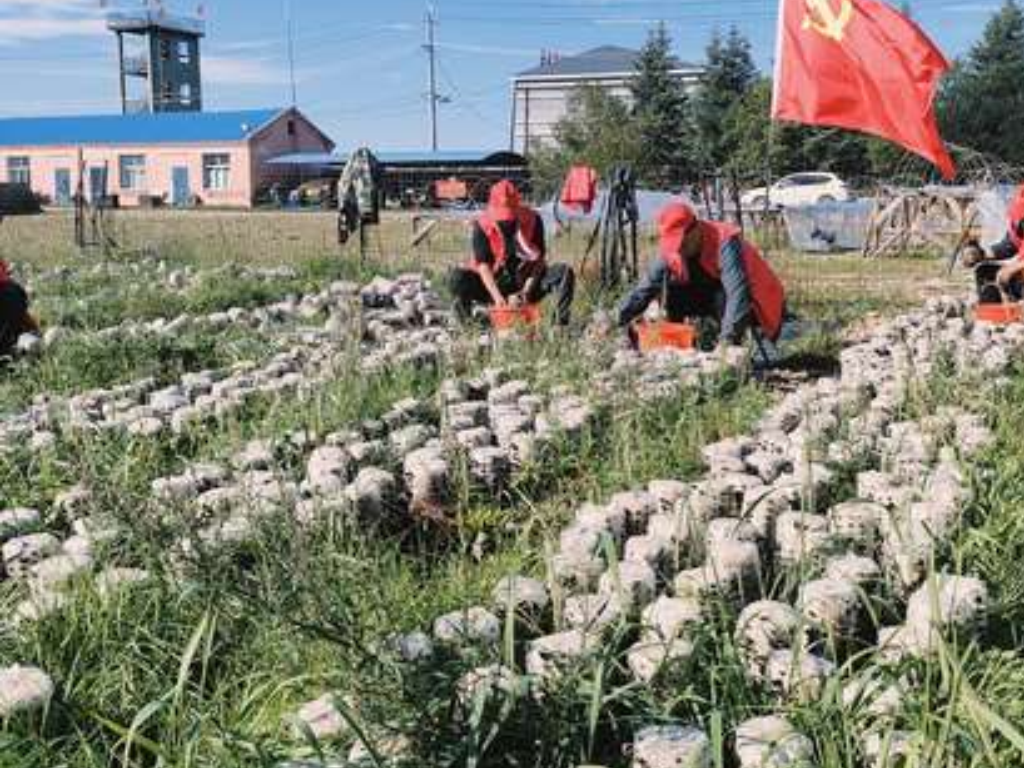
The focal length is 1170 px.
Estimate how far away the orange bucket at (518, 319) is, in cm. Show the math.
Opposite edges: (488, 317), (541, 316)
True span ~ 35.4 cm
Span in pixels = sqrt((541 - 488)**2 + (317 - 316)**2) = 53 px
Depth = focal length * true span / span in pixels = 1170 * 35.4 / 53 = 781.5 cm
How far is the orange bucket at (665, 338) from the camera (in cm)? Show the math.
Opposite edges: (635, 337), (697, 333)
True span ~ 37.8 cm
Span in pixels = sqrt((697 - 635)**2 + (337 - 333)**2) = 62 px
Depth = focal length * true span / span in pixels = 1170 * 37.8 / 62 = 713.3 cm
